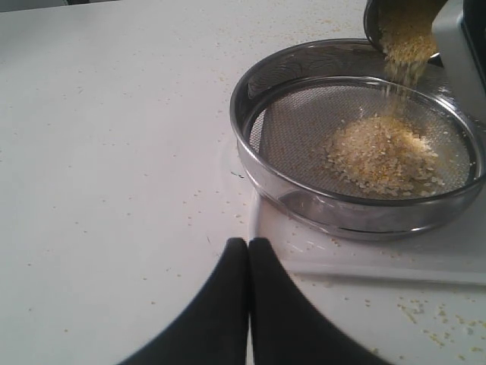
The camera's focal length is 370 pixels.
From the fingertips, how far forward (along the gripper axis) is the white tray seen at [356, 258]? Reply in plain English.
Moving straight along its axis, the tool tip reaches the level of the white tray seen at [356, 258] after 11.9cm.
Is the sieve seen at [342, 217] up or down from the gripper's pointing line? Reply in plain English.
In gripper coordinates, pointing straight at the sieve seen at [342, 217] requires the gripper to move down.
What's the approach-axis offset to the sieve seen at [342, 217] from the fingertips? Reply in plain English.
In the gripper's forward direction, the gap from the tips to the sieve seen at [342, 217] measures 11.5cm.
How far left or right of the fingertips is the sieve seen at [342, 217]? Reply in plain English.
The left/right gap between the gripper fingers and the sieve seen at [342, 217] measures 6.3cm to the right.
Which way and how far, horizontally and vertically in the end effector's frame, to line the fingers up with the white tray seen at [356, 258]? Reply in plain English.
To line the gripper up with the white tray seen at [356, 258] in its own frame, it should move 7.7cm to the right and 7.9cm down.
